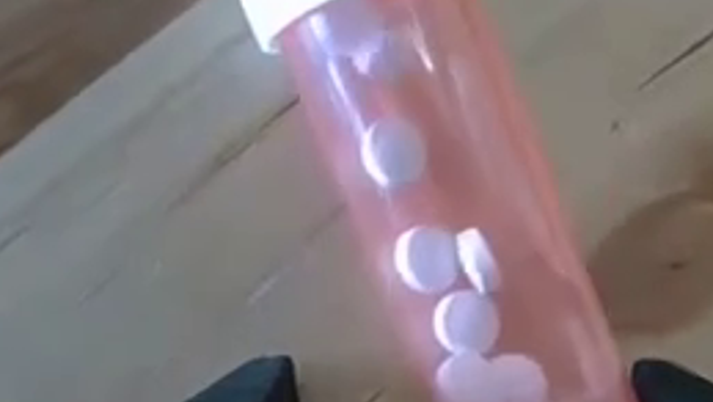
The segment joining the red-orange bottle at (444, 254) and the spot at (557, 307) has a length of 1.4 centimeters.
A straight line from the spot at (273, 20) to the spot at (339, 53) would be 0.8 centimeters long.
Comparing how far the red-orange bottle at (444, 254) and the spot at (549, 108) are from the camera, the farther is the spot at (549, 108).
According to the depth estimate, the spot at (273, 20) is 9.6 centimeters from the camera.
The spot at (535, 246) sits 9.7 centimeters from the camera.
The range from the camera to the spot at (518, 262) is 9.6 centimeters.
